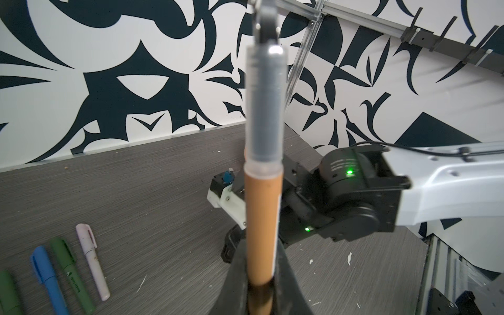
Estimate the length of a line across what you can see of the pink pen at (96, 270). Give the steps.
Physical size ≈ 13.5 cm
Edge pixels: (81, 223), (106, 300)
Size in the image = √((106 − 81)² + (300 − 223)²) = 81 px
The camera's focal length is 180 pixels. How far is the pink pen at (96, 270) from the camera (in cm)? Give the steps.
Depth = focal length × physical size / size in the image = 180 × 13.5 / 81 = 30.0 cm
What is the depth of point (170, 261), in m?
0.328
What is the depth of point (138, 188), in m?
0.411
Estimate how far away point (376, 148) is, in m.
0.192
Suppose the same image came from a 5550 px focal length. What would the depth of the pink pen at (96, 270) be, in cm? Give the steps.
Depth = focal length × physical size / size in the image = 5550 × 13.5 / 81 = 925.0 cm
